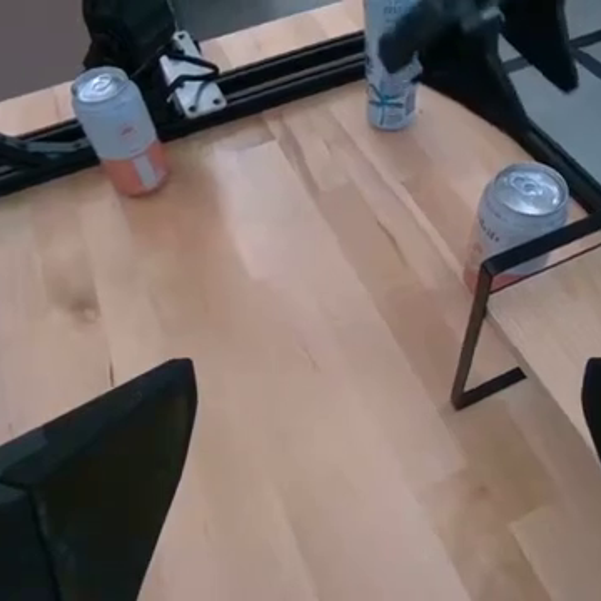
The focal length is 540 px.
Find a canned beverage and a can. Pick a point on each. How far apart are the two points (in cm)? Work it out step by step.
Canned beverage: at (106, 97), depth ~ 50.5 cm
Can: at (393, 89), depth ~ 58.8 cm
Difference in the image plane ~ 27.9 cm
Depth difference = 58.8 - 50.5 = 8.3 cm
Straight-line distance = sqrt(difference in the image plane**2 + depth difference**2) = sqrt(27.9**2 + 8.3**2) = 29.1 cm
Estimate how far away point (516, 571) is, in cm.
36.8
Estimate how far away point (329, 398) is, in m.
0.45
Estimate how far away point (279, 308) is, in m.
0.50
